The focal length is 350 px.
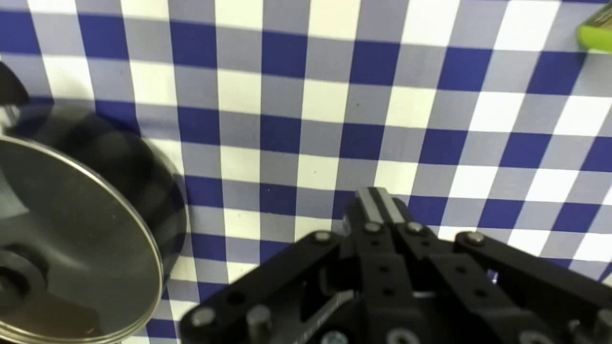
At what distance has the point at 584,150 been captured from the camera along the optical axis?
0.382 meters

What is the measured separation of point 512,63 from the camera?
0.341 m

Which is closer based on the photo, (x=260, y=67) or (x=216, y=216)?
(x=260, y=67)

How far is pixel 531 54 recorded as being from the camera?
33.7cm

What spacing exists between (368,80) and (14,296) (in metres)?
0.391

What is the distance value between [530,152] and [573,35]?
0.120m

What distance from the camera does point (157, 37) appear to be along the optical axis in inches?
13.39

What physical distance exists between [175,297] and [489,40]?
51.2 cm

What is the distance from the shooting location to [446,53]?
13.36 inches

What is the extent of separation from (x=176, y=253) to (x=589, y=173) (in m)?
0.478

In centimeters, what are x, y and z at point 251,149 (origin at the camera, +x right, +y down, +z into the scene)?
(-6.3, -2.8, 39.6)

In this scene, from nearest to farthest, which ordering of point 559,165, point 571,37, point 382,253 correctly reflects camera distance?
point 382,253, point 571,37, point 559,165

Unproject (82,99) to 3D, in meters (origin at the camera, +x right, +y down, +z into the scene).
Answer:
(-0.239, -0.079, 0.374)

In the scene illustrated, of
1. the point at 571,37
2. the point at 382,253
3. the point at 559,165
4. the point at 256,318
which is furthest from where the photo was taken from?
the point at 559,165

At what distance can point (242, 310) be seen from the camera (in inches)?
3.42

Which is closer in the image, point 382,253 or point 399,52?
point 382,253

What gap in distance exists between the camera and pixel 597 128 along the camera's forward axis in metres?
0.370

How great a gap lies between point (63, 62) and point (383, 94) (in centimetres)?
32.6

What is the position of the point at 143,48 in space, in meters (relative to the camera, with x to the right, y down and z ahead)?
(-0.162, -0.124, 0.346)

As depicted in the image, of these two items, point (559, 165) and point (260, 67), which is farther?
point (559, 165)

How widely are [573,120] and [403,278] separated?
38.0 centimetres

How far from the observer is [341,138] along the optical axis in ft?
1.264

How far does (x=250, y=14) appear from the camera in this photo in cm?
32.8
